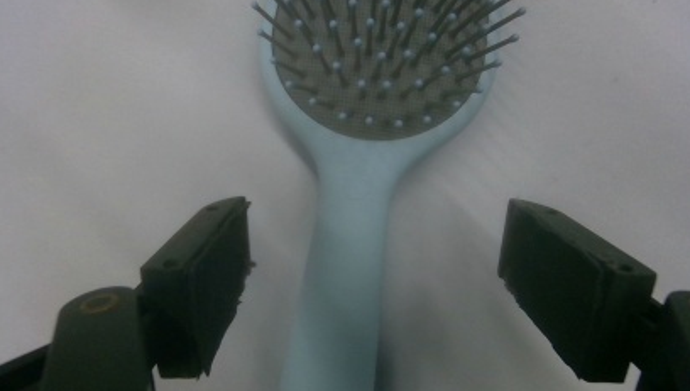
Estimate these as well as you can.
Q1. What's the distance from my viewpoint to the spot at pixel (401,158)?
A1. 4.1 inches

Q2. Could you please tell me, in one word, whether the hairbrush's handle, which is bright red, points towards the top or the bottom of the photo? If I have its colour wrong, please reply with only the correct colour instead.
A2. Blue

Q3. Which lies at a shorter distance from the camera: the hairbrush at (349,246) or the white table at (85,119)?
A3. The hairbrush

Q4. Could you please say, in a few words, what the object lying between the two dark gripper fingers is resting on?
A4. A plain, pale surface

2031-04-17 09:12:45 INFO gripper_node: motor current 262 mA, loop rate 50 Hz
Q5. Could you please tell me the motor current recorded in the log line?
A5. The recorded motor current is 262 mA.

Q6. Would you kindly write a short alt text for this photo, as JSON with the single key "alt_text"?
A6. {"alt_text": "A paddle-style brush with ball-tipped bristles lying between two dark gripper fingers."}

